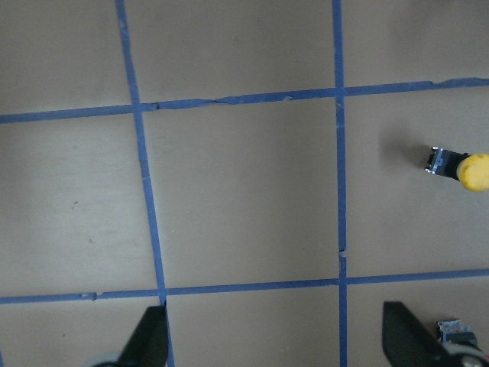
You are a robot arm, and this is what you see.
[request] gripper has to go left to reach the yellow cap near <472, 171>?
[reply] No.
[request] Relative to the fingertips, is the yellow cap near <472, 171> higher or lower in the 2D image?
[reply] Higher.
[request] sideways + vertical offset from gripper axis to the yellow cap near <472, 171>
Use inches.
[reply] 8.5 in right / 2.1 in up.
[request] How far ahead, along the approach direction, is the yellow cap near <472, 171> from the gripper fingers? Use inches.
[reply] Approx. 7.9 in.
